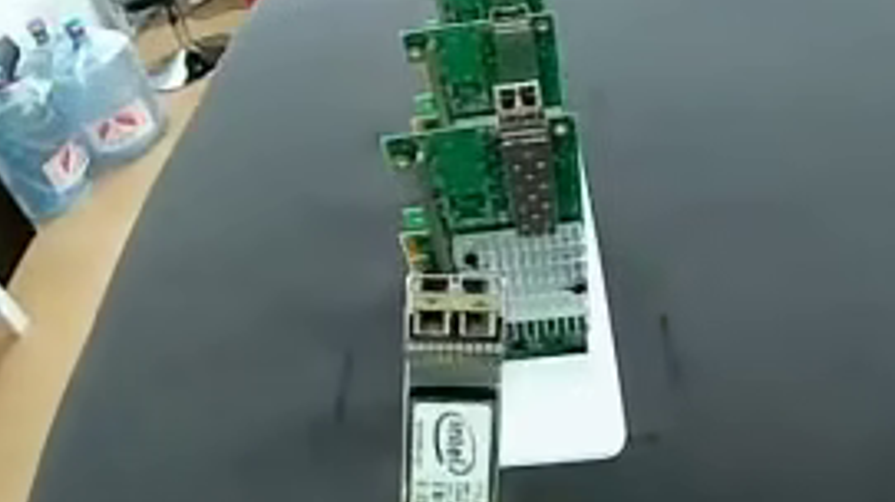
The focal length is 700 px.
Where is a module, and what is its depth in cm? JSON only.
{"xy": [487, 156], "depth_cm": 22.7}
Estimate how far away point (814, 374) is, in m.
0.301
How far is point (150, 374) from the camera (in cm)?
38.2
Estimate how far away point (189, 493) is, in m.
0.324
